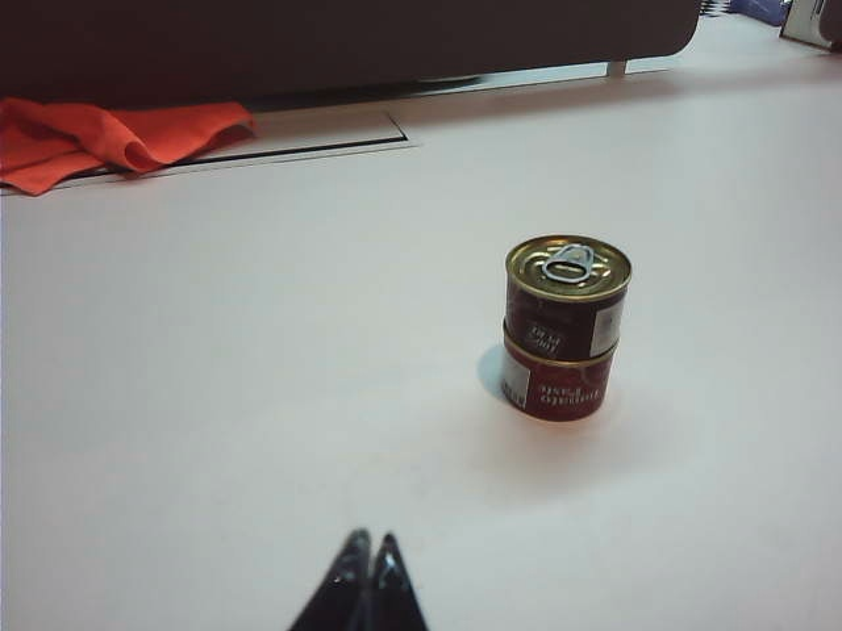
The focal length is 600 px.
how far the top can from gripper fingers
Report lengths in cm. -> About 19.0 cm
